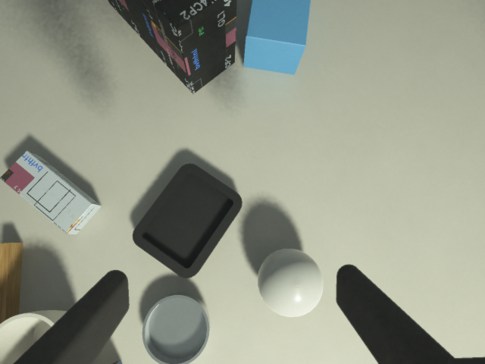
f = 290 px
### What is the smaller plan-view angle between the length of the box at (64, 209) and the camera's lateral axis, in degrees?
37

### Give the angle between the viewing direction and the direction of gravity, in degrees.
12

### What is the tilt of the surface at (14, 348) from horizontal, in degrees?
79

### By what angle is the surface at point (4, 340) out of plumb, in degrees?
8

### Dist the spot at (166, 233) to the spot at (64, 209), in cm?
9.5

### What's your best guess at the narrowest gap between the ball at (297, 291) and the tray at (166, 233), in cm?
4.5

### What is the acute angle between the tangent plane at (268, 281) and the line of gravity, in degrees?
39

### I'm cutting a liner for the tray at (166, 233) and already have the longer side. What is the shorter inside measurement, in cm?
5.5

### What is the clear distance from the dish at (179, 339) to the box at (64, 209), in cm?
10.3

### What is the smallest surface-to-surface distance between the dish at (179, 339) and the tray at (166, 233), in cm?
1.5

